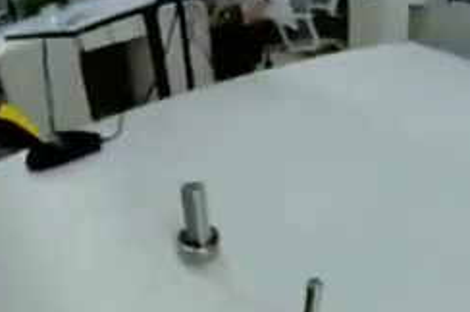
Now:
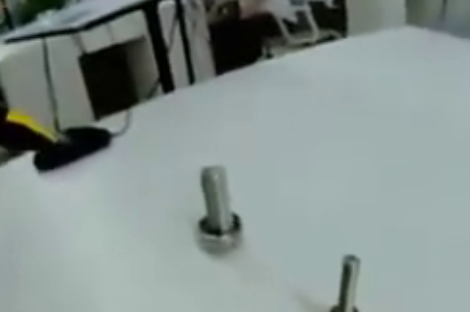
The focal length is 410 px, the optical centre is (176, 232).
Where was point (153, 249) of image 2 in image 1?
[134, 257]
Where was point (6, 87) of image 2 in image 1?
[5, 80]
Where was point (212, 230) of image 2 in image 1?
[191, 242]
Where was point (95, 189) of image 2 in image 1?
[83, 194]
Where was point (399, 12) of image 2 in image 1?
[401, 25]
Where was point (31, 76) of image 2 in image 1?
[29, 71]
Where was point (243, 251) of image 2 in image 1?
[220, 263]
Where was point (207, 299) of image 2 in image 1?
[181, 309]
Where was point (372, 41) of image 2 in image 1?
[369, 56]
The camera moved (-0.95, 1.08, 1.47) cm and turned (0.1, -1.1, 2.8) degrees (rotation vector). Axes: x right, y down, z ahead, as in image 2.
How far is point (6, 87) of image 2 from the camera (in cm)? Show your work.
Match in image 1: (5, 80)
Lens distortion: too large to triangulate
Estimated depth ≈ 201.7 cm
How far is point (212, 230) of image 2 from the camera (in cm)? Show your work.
Match in image 1: (191, 242)
Lens distortion: small
Corrected for the turn = (191, 242) rotated by (-0.1, 1.1, -2.8) degrees = (199, 242)
Shift in x = 199 - 212 = -13 px
Pixels from centre = 199 - 176 = 23 px
Depth = (focal length × move right - pixels from centre × move ahead) / shift = (410 × (-0.95) - 23 × 1.47) / (-13) = (-389.5 - 33.81) / (-13) = -423.31 / (-13) = 32.6 cm
